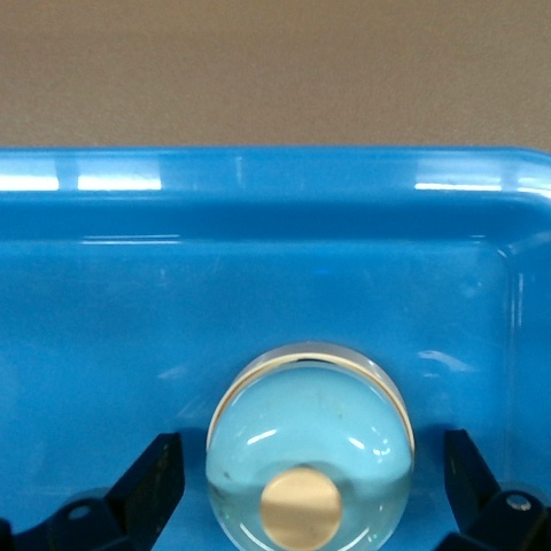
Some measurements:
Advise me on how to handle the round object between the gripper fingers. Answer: Grip it gently and evenly from both sides, since its smooth, shiny surface could be slippery or breakable.
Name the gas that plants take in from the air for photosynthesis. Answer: Plants take in carbon dioxide for photosynthesis.
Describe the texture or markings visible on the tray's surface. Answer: The tray is smooth and glossy, with bright white reflections and a few faint scuff-like marks.
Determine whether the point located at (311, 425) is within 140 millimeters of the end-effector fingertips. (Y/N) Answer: Y.
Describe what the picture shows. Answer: A round, shiny object with a clear or glossy pale blue surface, a light rim and a cream-coloured disc sits in a blue tray on a brown surface, with black gripper fingers on either side.
